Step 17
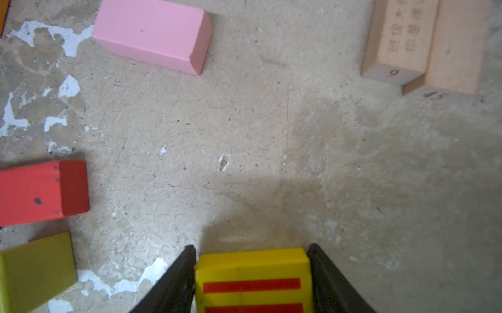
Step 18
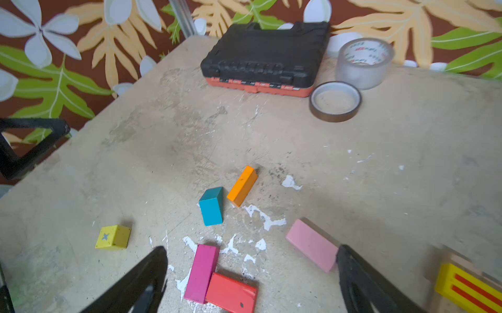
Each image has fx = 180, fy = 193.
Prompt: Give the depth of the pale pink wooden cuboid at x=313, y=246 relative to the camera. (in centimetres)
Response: 22.1 cm

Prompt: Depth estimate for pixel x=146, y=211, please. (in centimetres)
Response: 31.2 cm

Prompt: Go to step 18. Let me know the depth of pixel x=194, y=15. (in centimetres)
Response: 62.7 cm

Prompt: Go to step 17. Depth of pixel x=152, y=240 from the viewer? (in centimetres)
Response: 10.4 cm

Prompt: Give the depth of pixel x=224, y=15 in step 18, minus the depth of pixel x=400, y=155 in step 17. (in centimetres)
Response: 46.4 cm

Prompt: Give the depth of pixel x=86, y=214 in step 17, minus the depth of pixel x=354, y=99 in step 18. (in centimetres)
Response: -22.9 cm

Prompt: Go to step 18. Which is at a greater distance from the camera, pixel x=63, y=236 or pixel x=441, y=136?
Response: Pixel x=63, y=236

